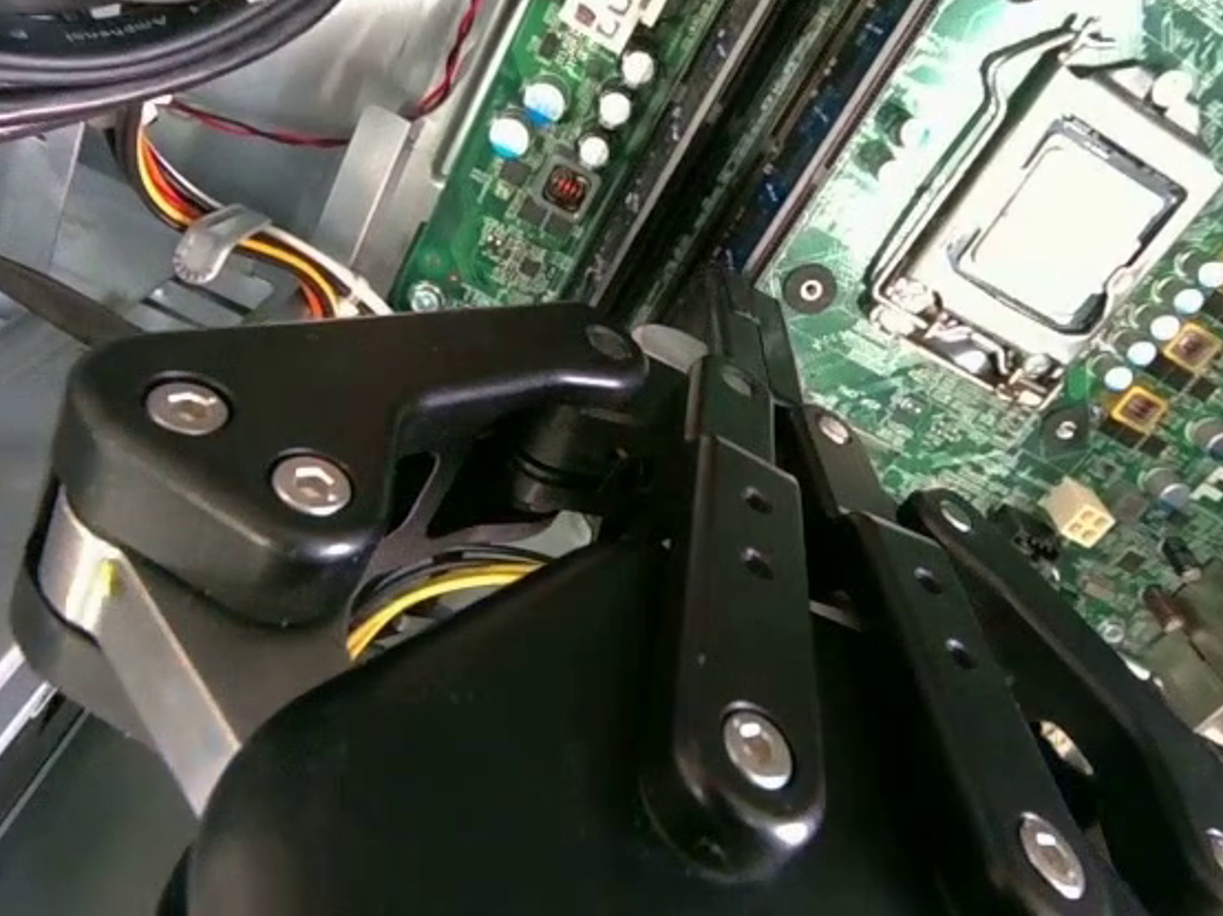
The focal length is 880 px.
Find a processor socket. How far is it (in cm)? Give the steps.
Pixel: (1071, 186)
Edge pixels: (963, 371), (1125, 90)
Size in pixels = √((1125 − 963)² + (371 − 90)²) = 324 px
True size ≈ 6.7 cm
Depth = focal length × true size / size in pixels = 880 × 6.7 / 324 = 18.2 cm
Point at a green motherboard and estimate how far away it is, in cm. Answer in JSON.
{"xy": [1100, 332], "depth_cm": 19.7}
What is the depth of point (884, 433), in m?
0.213
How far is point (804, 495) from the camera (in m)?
0.117
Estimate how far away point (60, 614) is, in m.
0.078
